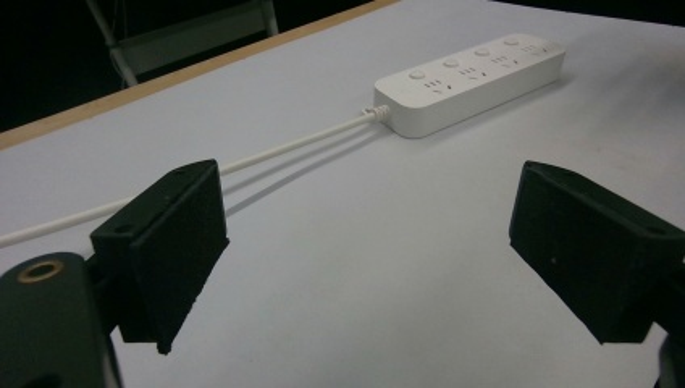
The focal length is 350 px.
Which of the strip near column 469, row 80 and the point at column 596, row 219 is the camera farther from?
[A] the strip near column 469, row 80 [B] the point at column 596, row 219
A
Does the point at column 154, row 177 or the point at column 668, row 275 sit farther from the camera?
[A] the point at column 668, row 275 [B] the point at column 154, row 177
B
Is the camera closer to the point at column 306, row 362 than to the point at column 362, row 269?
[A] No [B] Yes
B
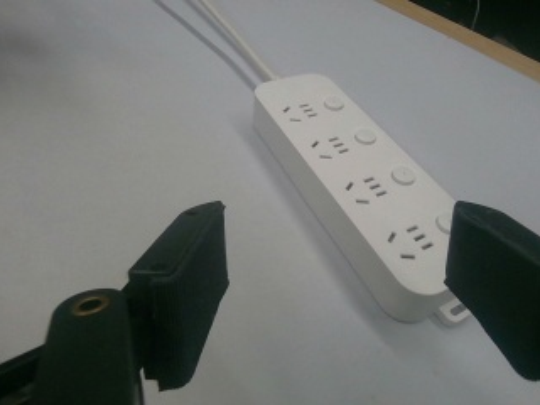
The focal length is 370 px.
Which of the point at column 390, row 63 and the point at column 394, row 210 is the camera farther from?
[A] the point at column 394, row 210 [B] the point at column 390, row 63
B
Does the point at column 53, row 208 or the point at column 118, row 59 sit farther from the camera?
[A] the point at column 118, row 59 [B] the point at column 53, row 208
A
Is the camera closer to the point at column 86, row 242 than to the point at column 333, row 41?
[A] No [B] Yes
B
